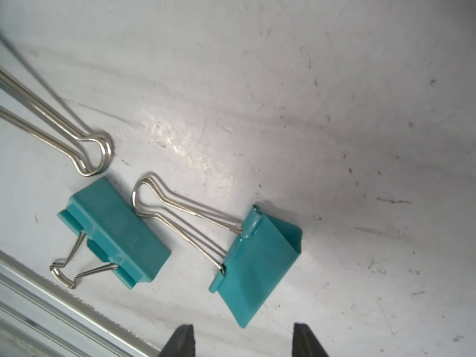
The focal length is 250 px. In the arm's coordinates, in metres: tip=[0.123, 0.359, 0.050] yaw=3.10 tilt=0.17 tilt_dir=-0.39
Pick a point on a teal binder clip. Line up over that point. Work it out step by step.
Teal binder clip: pixel (265, 249)
Spot straight below the gripper: (252, 297)
Error right in the image ≈ 0.004 m
Error up in the image ≈ 0.022 m
Image right, in the arm's axes = (cos(yaw), sin(yaw)) = (cos(3.10), sin(3.10)) = (-0.999, 0.042)
Image up, in the arm's axes = (-sin(yaw), cos(yaw)) = (-0.042, -0.999)
Move = error right × image right + error up × image up = 0.004 × (-0.999, 0.042) + 0.022 × (-0.042, -0.999) = (-0.005, -0.022) m
Target = tip + move = (0.123, 0.359) + (-0.005, -0.022) = (0.118, 0.337) m
Length of the move = √((-0.005)² + (-0.022)²) = 0.023 m
Lined up before moving (within 0.02 m)? 0.023 ≥ 0.02, so no
